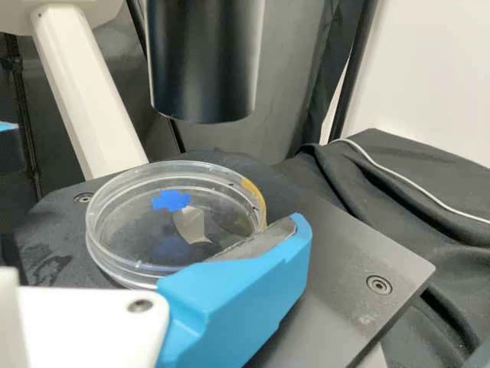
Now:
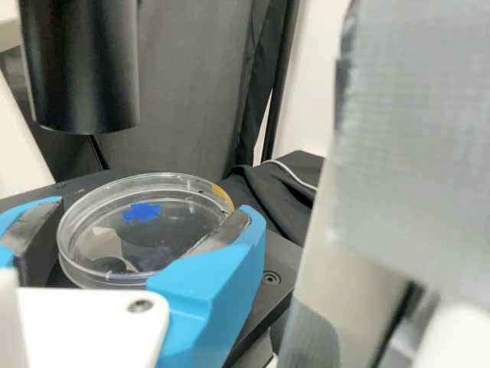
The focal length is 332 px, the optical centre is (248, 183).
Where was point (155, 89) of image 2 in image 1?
hidden
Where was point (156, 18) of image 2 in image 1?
hidden
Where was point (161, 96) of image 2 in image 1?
hidden
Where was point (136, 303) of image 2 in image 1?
on the gripper
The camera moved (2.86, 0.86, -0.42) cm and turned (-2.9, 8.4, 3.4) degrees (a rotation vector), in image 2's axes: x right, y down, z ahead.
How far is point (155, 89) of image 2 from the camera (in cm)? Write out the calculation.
In image 1: hidden, so can't triangulate
Depth ~ 82.3 cm
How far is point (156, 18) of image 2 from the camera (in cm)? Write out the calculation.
In image 1: hidden, so can't triangulate
Depth ~ 75.4 cm
